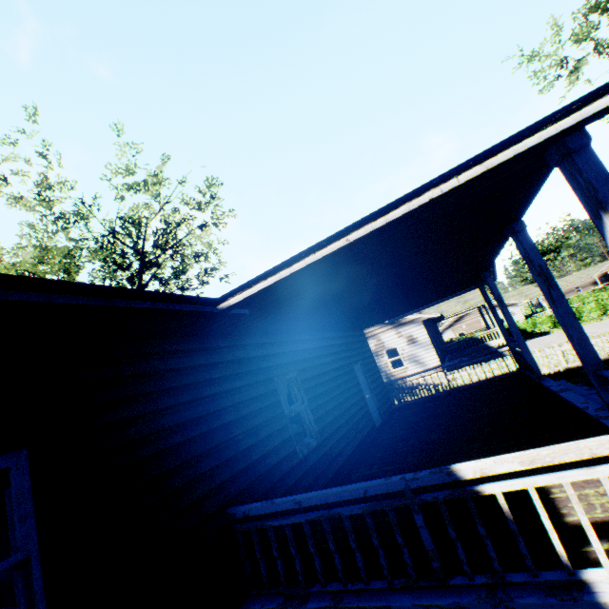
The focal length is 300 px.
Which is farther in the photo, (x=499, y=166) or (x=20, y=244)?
(x=20, y=244)

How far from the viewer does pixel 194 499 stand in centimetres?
368

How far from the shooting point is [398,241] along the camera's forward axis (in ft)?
12.3

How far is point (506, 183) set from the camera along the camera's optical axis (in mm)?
3176

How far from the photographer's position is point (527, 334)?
113 ft

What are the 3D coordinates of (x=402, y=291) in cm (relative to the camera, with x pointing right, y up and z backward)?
(242, 32, -748)

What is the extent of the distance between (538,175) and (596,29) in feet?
76.6

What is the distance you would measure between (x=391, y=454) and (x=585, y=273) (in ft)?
317

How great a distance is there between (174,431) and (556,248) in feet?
232

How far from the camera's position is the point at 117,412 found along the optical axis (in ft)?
10.9

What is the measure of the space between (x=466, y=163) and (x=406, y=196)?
496 mm

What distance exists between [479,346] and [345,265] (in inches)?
1107

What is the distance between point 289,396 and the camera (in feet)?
48.5

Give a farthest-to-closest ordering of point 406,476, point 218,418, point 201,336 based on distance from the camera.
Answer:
point 201,336, point 218,418, point 406,476

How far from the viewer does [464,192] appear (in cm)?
304

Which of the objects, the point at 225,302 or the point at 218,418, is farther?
the point at 218,418

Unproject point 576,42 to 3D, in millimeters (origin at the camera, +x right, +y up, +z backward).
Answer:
(16924, 16331, -18969)

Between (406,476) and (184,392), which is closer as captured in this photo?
(406,476)

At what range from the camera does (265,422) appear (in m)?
5.38

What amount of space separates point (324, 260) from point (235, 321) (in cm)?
216

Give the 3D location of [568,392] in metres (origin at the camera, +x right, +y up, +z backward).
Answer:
(5.95, -1.98, -6.86)

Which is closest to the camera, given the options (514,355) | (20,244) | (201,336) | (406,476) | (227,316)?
(406,476)

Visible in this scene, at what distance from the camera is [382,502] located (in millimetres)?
3170
